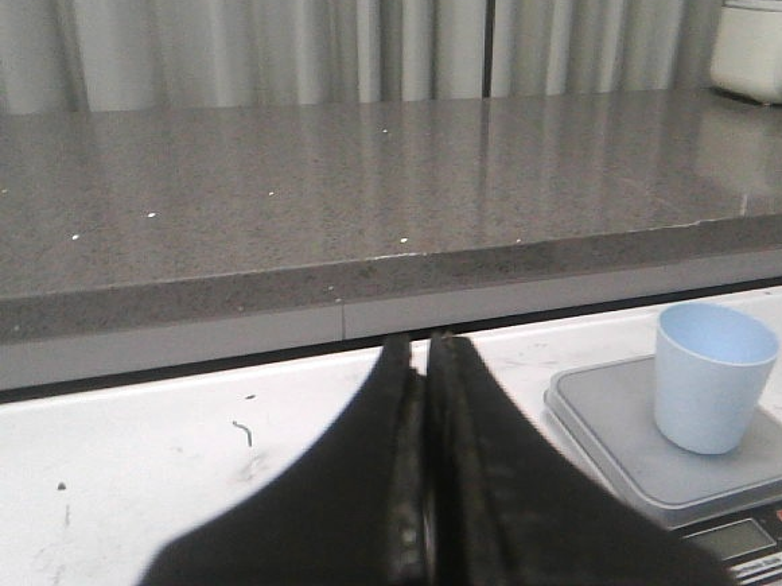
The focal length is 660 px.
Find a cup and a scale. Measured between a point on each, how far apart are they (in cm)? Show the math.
Cup: pixel (707, 396), depth ≈ 42.3 cm
Scale: pixel (755, 504), depth ≈ 43.2 cm
Gap across the image ≈ 8.0 cm
Depth gap = 43.2 - 42.3 = 0.9 cm
Distance = sqrt(gap across the image^2 + depth gap^2) = sqrt(8.0^2 + 0.9^2) = 8.1 cm
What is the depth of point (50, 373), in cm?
55.3
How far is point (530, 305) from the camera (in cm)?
67.4
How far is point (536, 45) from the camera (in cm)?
127.0
